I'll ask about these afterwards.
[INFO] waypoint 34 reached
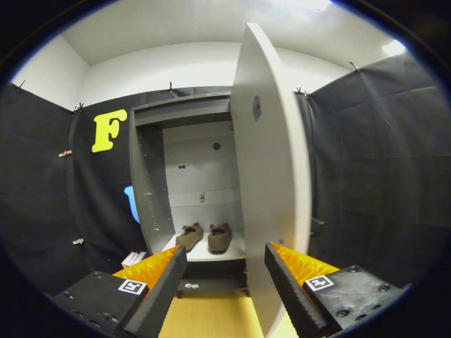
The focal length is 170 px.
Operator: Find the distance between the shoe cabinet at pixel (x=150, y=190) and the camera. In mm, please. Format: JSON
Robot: {"value_mm": 581}
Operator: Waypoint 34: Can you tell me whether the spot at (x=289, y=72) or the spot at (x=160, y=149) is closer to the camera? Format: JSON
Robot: {"value": "spot at (x=160, y=149)"}
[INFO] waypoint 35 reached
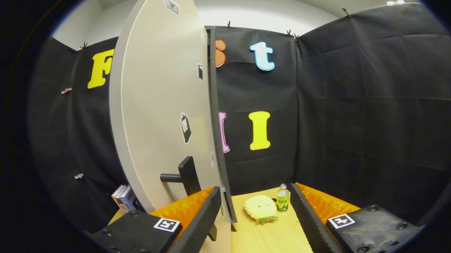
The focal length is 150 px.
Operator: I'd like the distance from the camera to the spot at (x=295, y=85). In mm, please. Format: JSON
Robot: {"value_mm": 1202}
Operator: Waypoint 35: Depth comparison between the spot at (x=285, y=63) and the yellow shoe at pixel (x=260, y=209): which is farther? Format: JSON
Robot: {"value": "spot at (x=285, y=63)"}
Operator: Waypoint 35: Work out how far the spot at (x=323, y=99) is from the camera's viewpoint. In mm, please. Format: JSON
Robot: {"value_mm": 940}
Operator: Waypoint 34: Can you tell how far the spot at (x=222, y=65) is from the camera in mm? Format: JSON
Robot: {"value_mm": 1128}
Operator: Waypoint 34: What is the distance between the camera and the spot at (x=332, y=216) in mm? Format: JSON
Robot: {"value_mm": 1063}
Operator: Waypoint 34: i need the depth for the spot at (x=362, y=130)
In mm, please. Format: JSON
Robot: {"value_mm": 728}
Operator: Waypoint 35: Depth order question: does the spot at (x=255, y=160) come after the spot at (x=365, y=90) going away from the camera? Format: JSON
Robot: {"value": true}
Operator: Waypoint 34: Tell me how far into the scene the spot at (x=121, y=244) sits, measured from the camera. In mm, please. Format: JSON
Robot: {"value_mm": 789}
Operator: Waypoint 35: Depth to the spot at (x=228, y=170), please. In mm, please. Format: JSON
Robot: {"value_mm": 1171}
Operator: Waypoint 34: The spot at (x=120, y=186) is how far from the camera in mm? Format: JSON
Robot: {"value_mm": 815}
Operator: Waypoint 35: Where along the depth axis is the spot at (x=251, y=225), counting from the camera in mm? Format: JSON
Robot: {"value_mm": 596}
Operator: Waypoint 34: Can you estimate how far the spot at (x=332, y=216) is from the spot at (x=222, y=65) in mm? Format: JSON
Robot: {"value_mm": 1659}
